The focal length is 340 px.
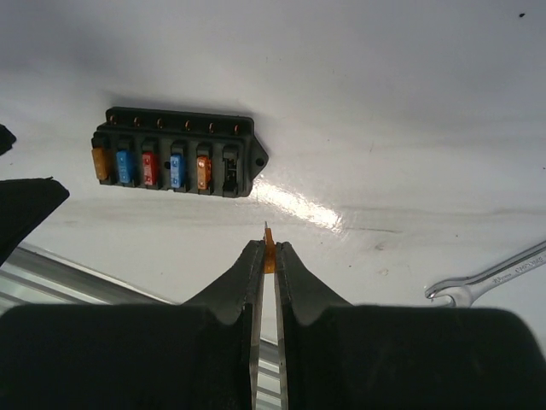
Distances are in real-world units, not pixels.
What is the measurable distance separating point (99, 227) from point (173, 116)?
12.6cm

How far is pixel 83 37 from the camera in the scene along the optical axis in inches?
7.84

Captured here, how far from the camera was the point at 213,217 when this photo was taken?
25.1cm

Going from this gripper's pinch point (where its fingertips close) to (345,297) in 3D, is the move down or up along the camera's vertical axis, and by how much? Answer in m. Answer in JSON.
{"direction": "down", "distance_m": 0.056}

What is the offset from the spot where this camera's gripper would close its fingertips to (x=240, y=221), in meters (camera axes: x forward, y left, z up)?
(0.101, 0.021, 0.007)

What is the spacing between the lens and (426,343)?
3.1 centimetres

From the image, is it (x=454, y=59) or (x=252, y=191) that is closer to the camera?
(x=454, y=59)

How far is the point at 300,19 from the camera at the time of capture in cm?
18.0

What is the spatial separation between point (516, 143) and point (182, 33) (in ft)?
0.677

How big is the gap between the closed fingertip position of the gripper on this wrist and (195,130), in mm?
94

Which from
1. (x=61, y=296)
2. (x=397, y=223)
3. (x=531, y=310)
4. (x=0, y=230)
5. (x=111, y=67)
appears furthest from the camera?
(x=61, y=296)

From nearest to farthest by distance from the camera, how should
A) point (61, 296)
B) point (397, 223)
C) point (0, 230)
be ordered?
point (0, 230), point (397, 223), point (61, 296)

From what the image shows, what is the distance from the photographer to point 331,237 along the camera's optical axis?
0.246 metres

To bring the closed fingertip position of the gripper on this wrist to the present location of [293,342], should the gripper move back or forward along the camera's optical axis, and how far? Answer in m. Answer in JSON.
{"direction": "back", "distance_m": 0.104}

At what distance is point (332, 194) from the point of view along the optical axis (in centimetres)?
22.9

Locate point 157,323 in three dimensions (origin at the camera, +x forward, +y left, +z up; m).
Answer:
(0.032, 0.011, -0.011)

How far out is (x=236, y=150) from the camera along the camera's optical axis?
191 mm

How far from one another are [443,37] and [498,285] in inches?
7.07

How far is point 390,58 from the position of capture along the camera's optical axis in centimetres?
18.4

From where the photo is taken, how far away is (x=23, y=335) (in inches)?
1.24

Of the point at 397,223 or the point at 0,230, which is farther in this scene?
the point at 397,223

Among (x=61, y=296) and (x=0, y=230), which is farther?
(x=61, y=296)

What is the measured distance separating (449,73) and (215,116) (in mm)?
136

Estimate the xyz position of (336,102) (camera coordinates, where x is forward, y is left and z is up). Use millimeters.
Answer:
(199, -36, 63)

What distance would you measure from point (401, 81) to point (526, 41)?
0.063 meters

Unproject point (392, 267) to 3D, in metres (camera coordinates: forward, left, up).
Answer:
(0.253, -0.088, -0.046)

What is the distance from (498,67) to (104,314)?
21.9 centimetres
